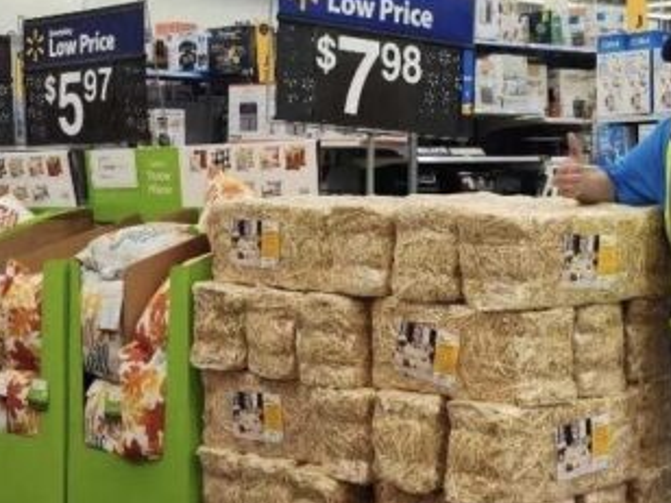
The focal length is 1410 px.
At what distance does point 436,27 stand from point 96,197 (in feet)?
4.38

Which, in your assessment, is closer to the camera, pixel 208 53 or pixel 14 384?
pixel 14 384

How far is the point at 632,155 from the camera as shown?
12.2ft

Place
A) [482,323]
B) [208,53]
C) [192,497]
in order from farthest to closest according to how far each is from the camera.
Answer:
1. [208,53]
2. [192,497]
3. [482,323]

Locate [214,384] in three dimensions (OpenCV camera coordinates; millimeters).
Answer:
(-339, 373, 3948)

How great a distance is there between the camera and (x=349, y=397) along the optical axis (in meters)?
3.52

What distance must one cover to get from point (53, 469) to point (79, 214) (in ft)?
3.41

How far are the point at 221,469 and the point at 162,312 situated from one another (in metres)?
0.49

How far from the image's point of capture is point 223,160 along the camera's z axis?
4.50 meters

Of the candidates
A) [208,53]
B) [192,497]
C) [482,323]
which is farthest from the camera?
[208,53]

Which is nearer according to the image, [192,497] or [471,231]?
[471,231]

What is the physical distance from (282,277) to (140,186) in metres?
1.23

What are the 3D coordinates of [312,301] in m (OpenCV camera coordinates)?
(-0.06, 0.13, 3.63)

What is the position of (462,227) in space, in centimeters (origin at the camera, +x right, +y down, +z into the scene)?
(30, -6, 330)

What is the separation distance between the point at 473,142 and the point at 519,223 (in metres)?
7.18

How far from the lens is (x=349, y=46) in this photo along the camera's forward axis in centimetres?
452

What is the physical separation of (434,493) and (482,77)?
21.2 feet

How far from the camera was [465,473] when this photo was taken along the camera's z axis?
3.22 meters

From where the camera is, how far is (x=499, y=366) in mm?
3217

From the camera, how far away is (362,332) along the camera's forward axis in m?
3.57

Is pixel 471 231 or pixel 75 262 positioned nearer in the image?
pixel 471 231

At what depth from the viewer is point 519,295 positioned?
321 cm

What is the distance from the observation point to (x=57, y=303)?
4.40 metres
